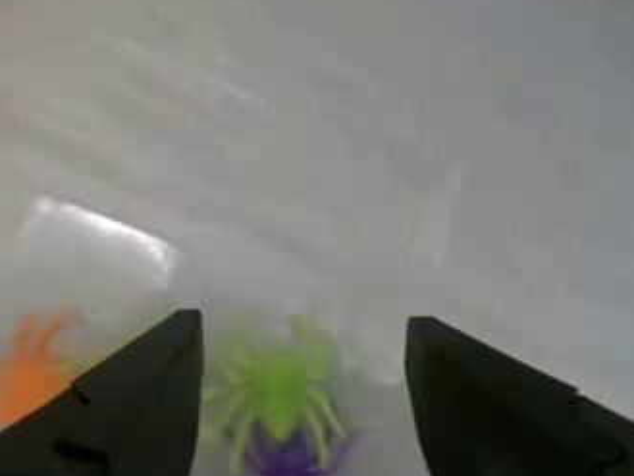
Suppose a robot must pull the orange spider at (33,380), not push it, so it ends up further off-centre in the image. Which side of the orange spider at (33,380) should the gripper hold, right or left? left
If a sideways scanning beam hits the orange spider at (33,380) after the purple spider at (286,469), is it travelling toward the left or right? left
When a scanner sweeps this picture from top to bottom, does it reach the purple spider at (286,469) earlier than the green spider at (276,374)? no
